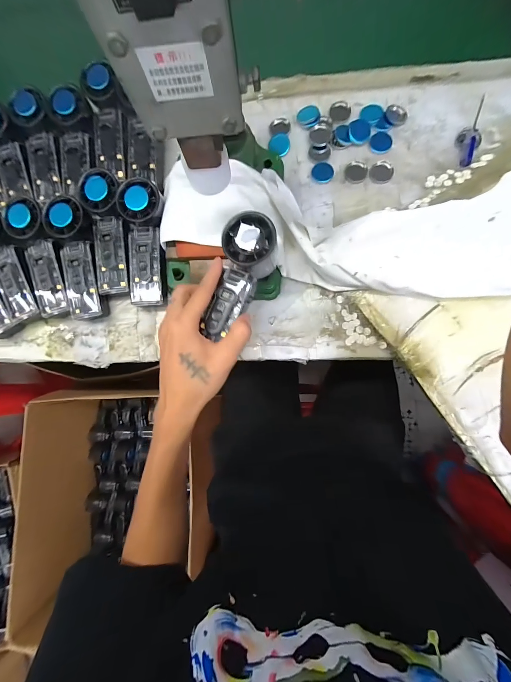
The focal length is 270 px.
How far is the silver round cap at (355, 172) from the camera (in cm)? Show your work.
Opposite edges: (343, 172), (368, 172)
True size ≈ 3.4 cm
Size in the image = 368 − 343 = 25 px
Depth = focal length × true size / size in the image = 270 × 3.4 / 25 = 36.7 cm
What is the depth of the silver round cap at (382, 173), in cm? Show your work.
Opposite edges: (368, 172), (394, 172)
True size ≈ 3.6 cm
Size in the image = 394 − 368 = 26 px
Depth = focal length × true size / size in the image = 270 × 3.6 / 26 = 37.4 cm
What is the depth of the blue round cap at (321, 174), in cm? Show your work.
Opposite edges: (310, 172), (334, 172)
True size ≈ 3.3 cm
Size in the image = 334 − 310 = 24 px
Depth = focal length × true size / size in the image = 270 × 3.3 / 24 = 37.1 cm
